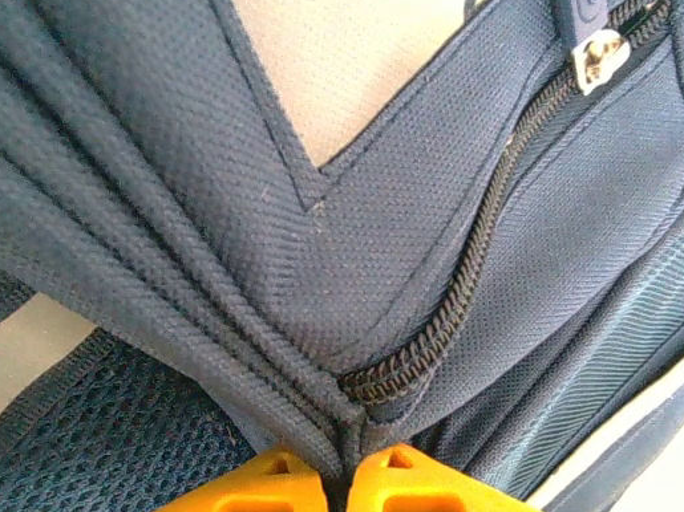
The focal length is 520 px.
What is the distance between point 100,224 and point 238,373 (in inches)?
1.10

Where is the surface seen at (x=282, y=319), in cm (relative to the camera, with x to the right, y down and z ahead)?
(-0.9, 1.0, 8.0)

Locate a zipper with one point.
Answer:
[476,273]

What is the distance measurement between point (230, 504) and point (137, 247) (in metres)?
0.037

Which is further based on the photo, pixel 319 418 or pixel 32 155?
pixel 319 418

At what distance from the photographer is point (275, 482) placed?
0.074 metres

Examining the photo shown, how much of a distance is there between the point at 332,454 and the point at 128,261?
4.4 cm

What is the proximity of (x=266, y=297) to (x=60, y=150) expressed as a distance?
0.110 ft

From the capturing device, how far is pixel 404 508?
71 mm

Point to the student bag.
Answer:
(177,161)

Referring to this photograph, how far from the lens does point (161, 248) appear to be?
7.0 cm

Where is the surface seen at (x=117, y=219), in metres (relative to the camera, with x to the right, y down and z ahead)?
(-0.029, -0.005, 0.065)

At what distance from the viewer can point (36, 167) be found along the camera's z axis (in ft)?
0.195

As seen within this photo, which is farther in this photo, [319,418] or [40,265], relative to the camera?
[319,418]

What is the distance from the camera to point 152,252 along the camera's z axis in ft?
0.225

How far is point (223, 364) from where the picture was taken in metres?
0.073

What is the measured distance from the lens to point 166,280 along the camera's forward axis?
0.229ft

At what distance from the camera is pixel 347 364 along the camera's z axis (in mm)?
88
